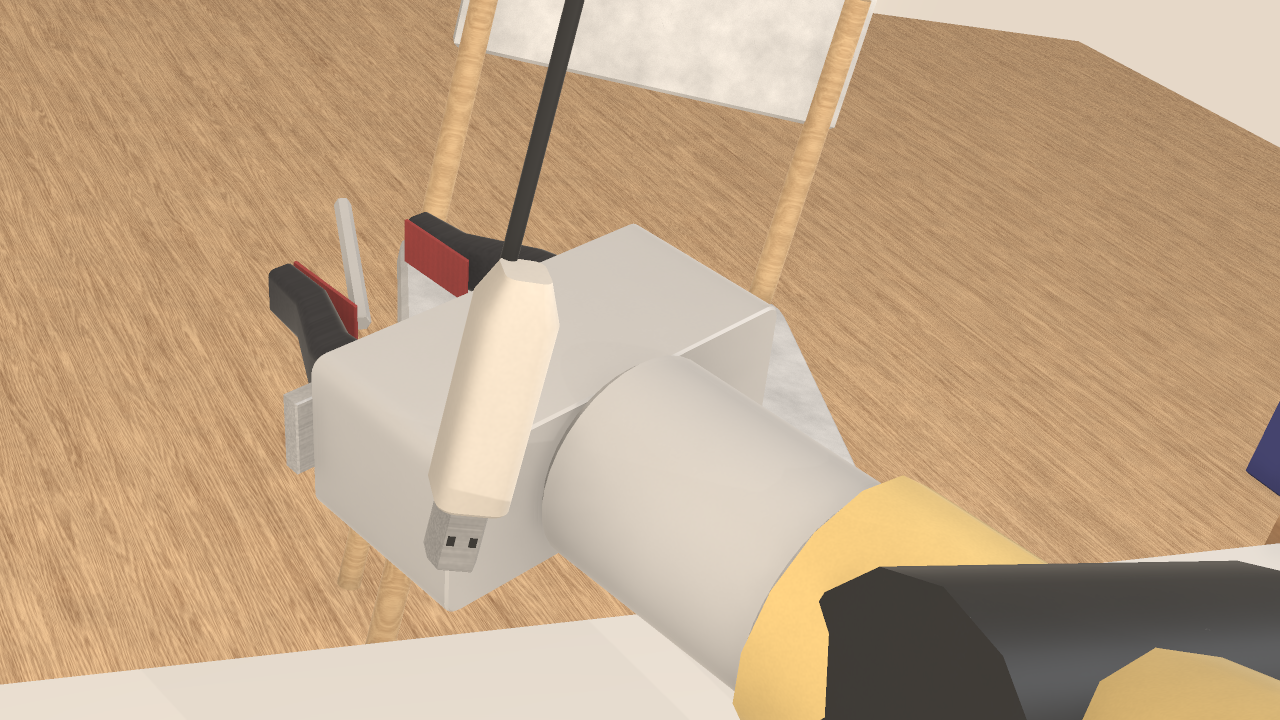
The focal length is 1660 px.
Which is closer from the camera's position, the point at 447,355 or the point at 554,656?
the point at 447,355

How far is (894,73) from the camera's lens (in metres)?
5.06

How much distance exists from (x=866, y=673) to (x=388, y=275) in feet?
8.21

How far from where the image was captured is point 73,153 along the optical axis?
2.89m

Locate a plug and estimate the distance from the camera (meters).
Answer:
(489, 408), 0.244 meters

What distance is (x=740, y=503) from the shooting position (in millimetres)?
383

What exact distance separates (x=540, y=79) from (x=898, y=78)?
1.44 metres

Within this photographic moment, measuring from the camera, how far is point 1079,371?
3253mm

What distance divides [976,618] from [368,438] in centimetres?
16.5

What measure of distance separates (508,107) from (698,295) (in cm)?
337.0

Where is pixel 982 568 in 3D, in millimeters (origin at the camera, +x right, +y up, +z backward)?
(72, -44, -348)

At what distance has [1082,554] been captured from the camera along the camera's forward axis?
2.56 meters

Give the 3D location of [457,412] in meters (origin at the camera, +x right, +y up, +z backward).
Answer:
(-0.027, -0.008, -0.246)

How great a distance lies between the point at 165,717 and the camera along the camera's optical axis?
628mm

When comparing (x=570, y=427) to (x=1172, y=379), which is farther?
(x=1172, y=379)

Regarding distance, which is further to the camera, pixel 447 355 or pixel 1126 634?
pixel 447 355

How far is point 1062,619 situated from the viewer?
1.061 feet

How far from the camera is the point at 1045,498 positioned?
270.6 cm
